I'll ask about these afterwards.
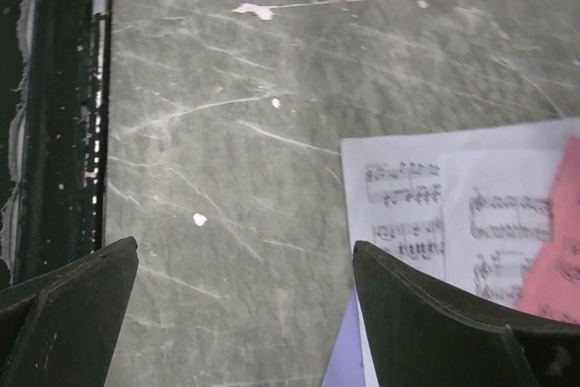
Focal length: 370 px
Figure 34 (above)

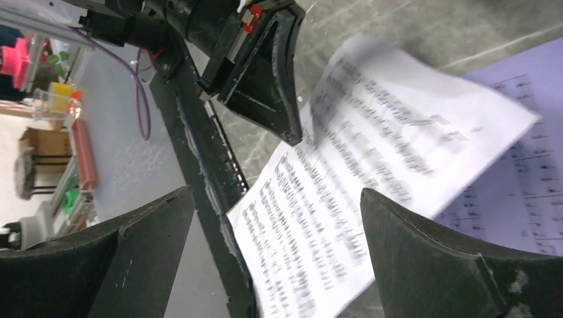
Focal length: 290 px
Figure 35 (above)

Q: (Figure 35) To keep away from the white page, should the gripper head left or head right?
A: Left.
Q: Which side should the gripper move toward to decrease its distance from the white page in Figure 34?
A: Right.
